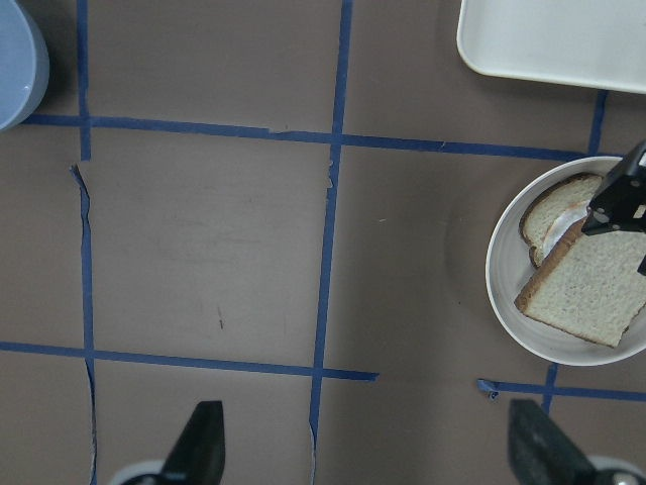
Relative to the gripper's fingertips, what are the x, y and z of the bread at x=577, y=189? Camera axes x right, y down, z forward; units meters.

(0.220, -0.108, 0.270)

